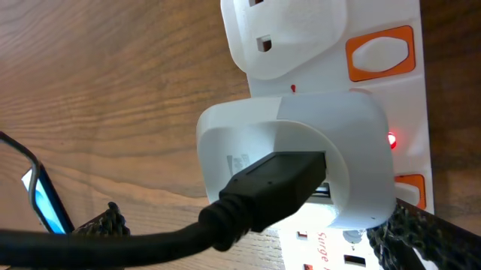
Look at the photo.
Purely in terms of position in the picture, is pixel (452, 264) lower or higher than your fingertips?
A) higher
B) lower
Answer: B
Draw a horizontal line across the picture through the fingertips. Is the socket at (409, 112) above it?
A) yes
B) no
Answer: A
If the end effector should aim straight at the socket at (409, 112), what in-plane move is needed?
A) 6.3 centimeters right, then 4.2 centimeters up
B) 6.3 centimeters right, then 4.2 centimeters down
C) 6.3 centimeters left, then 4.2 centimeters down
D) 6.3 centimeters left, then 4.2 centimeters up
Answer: A
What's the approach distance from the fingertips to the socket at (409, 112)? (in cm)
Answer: 1.2 centimeters
